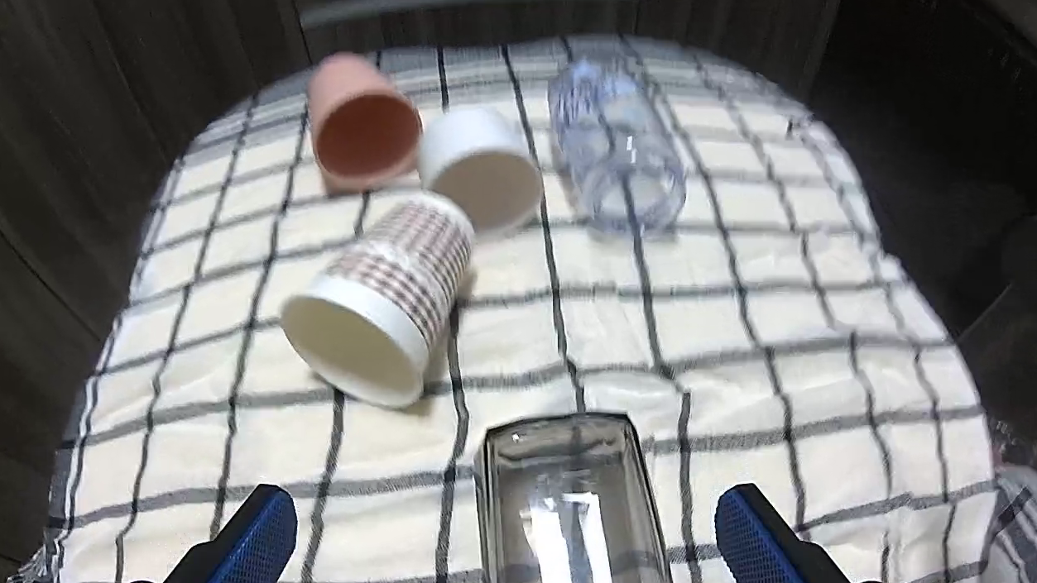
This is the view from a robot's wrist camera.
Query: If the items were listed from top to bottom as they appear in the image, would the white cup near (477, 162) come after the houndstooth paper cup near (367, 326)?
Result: No
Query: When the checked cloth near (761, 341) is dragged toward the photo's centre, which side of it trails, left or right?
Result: Right
